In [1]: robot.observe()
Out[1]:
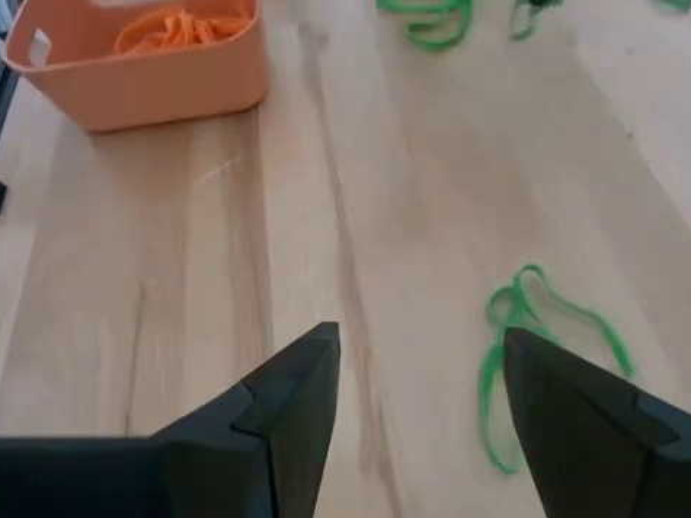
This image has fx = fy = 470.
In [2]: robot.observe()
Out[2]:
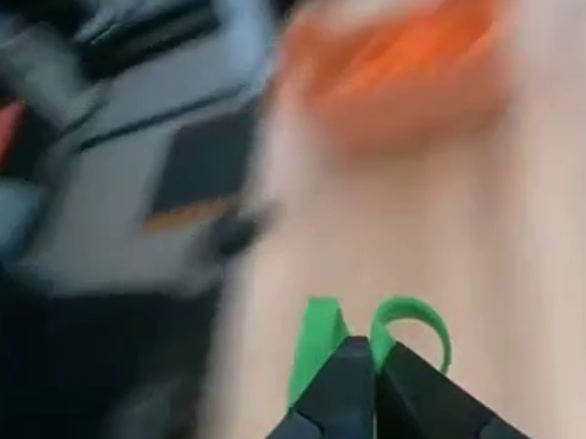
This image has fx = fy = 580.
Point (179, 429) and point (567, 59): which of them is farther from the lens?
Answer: Point (567, 59).
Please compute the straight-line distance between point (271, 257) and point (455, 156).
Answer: 13.8 cm.
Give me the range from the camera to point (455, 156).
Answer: 36.1 cm.
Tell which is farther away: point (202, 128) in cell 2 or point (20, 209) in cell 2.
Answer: Point (202, 128) in cell 2.
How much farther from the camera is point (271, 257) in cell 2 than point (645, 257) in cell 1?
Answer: 15.0 cm.
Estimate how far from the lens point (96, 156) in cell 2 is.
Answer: 232.3 cm.
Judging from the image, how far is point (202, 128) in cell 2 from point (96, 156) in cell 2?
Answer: 53.1 cm.
